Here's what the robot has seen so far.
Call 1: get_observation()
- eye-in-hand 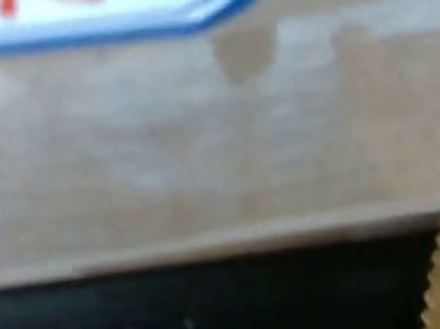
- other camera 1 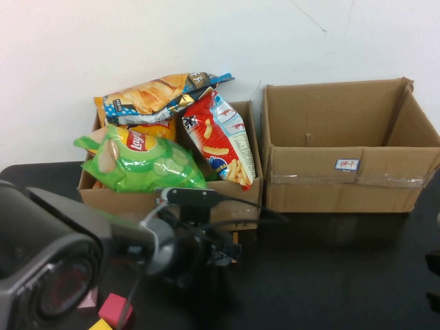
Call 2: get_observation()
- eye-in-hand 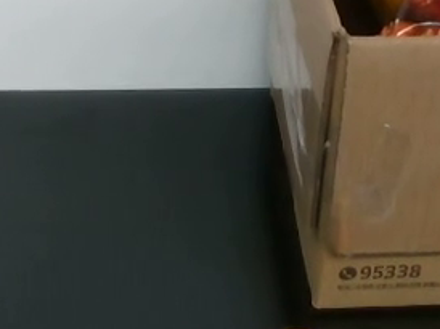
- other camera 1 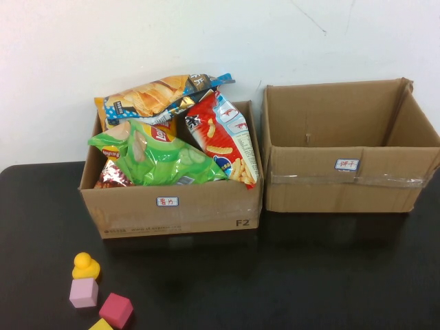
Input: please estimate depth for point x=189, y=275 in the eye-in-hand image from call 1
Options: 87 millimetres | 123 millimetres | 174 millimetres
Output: 174 millimetres
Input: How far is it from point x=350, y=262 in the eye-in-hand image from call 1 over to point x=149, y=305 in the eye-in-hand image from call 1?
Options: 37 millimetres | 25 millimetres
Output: 37 millimetres
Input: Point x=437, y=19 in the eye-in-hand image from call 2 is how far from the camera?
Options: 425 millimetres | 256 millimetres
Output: 425 millimetres
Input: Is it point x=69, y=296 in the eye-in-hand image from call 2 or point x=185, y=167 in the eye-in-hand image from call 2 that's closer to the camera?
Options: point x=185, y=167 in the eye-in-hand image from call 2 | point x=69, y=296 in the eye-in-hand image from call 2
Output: point x=69, y=296 in the eye-in-hand image from call 2
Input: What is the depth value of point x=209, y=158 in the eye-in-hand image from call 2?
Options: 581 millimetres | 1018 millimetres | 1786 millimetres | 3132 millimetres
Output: 581 millimetres
